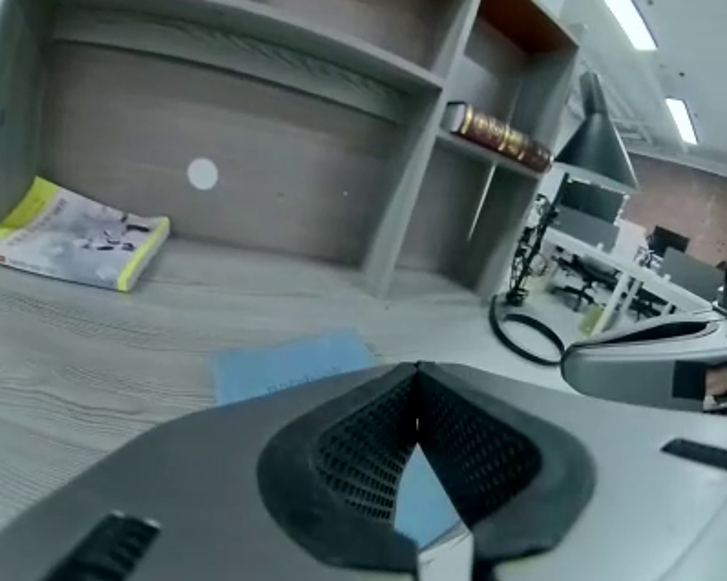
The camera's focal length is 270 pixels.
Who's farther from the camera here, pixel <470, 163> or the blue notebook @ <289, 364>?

pixel <470, 163>

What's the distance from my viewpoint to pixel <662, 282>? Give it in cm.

It's about 123.6 centimeters away.

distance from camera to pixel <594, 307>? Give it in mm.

Estimated at 1894 millimeters.

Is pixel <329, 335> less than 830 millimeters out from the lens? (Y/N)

Y

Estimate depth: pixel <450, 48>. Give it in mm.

About 279 millimeters.

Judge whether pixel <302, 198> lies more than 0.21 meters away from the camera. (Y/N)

Y

